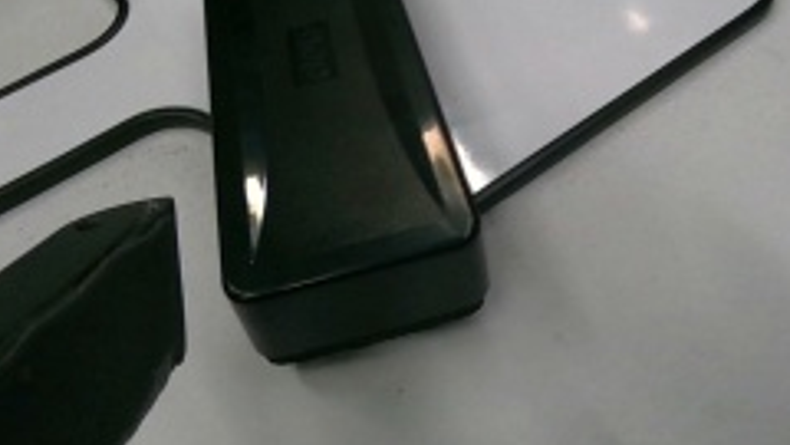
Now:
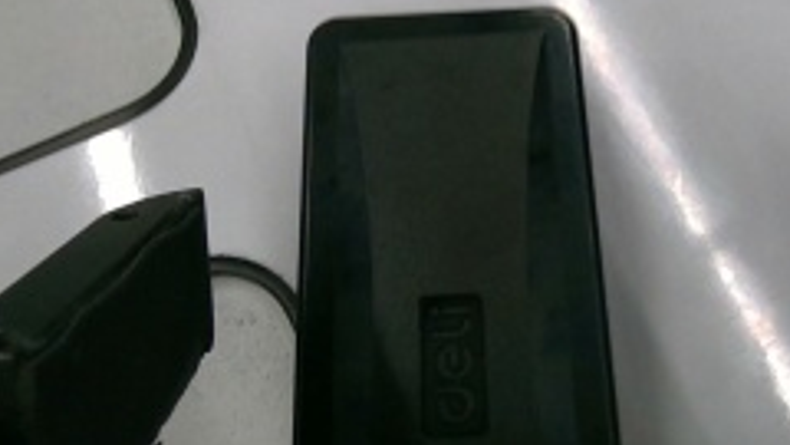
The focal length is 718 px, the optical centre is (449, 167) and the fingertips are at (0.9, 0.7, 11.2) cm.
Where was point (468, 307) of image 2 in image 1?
[318, 29]
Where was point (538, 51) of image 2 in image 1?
out of view
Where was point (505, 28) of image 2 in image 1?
out of view
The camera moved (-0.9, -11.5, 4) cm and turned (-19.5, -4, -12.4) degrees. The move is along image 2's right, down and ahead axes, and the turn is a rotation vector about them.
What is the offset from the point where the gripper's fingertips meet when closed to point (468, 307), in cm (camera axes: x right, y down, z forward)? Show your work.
Match in image 1: (318, 29)
Lens distortion: small
Without the rotation = (318, 29) rotated by (19.5, 4, 12.4) degrees = (420, -274)
Disparity in y = -274 − 307 = -581 px
Pixels from centre = -274 − 167 = -441 px
Depth = (focal length × move down − pixels from centre × move ahead) ÷ disparity = (718 × (-11.5) − (-441) × 4) ÷ (-581) = (-8257 − (-1764)) ÷ (-581) = -6493 ÷ (-581) = 11.2 cm
Right of the camera = (x − centre x) × depth ÷ focal length = (468 − 449) × 11.2 ÷ 718 = 0.3 cm
Down from the camera = (y − centre y) × depth ÷ focal length = (307 − 167) × 11.2 ÷ 718 = 2.2 cm
Offset = (right, down, depth) − fingertips = (0.3, 2.2, 11.2) − (0.9, 0.7, 11.2) = (-0.6, 1.5, 0.0) cm
Would closing now pinch that exact spot? maybe
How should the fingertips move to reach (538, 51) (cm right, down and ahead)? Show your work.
Match in image 1: out of view, so can't triangulate
Estimated depth ≈ 12.6 cm
Right of the camera = (x − centre x) × depth ÷ focal length = (538 − 449) × 12.6 ÷ 718 = 1.6 cm
Down from the camera = (y − centre y) × depth ÷ focal length = (51 − 167) × 12.6 ÷ 718 = -2.0 cm
Offset = (right, down, depth) − fingertips = (1.6, -2.0, 12.6) − (0.9, 0.7, 11.2) = (0.7, -2.7, 1.4) cm
Would closing now pinch that exact spot? no
